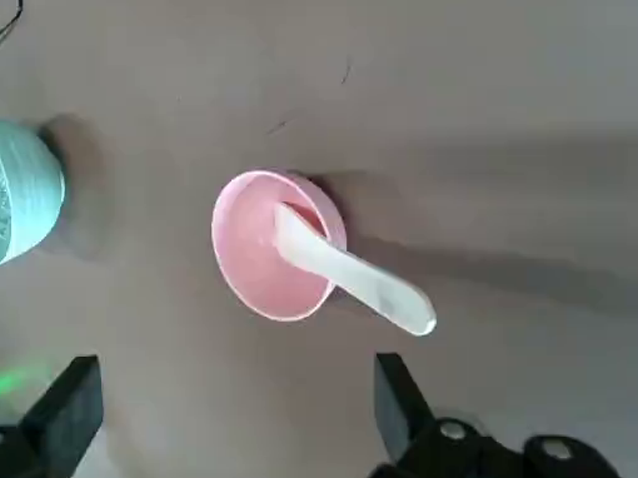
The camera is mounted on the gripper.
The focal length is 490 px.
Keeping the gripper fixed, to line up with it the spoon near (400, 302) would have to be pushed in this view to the left.
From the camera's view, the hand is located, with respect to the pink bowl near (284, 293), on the left.
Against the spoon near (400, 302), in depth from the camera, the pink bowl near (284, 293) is farther.
